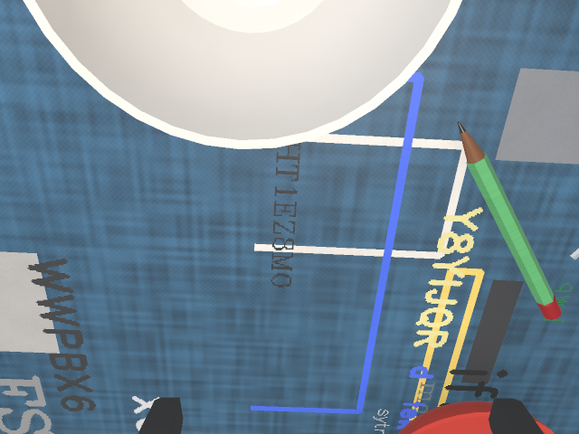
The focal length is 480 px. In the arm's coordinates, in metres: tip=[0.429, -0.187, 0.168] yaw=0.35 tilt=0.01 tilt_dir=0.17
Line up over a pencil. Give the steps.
Pencil: pixel (508, 225)
Going straight down, the gripper lands at: (315, 219)
Gap right in the picture ~ 0.082 m
Gap up in the picture ~ 0.001 m
Picture right, in the arm's axes = (cos(yaw), sin(yaw)) = (cos(0.35), sin(0.35)) = (0.939, 0.343)
Picture up, in the arm's axes = (-sin(yaw), cos(yaw)) = (-0.343, 0.939)
Move = gap right * picture right + gap up * picture up = 0.082 * (0.939, 0.343) + 0.001 * (-0.343, 0.939) = (0.077, 0.029) m
New position = tip + move = (0.429, -0.187) + (0.077, 0.029) = (0.506, -0.158) m
Distance to move = sqrt(0.077**2 + 0.029**2) = 0.082 m
Lined up already (within 0.02 m)? 0.082 >= 0.02, so no
